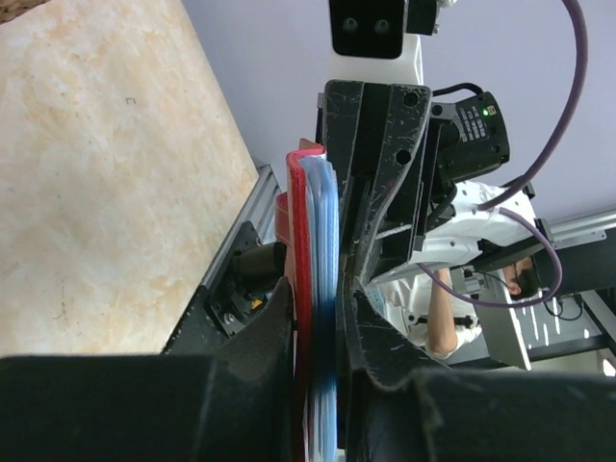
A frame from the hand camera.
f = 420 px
closer to camera: the surface at column 487, row 110 or the surface at column 226, row 102?
Answer:
The surface at column 487, row 110 is closer to the camera.
Please tell me the depth of the surface at column 601, row 395 as seen from the camera.
Answer:
Approximately 32 mm.
I want to know how far the surface at column 466, row 23 is from the camera.
Answer:
Somewhere near 632 mm.
Quick one: depth of the surface at column 412, row 149?
Answer:
Close to 215 mm.
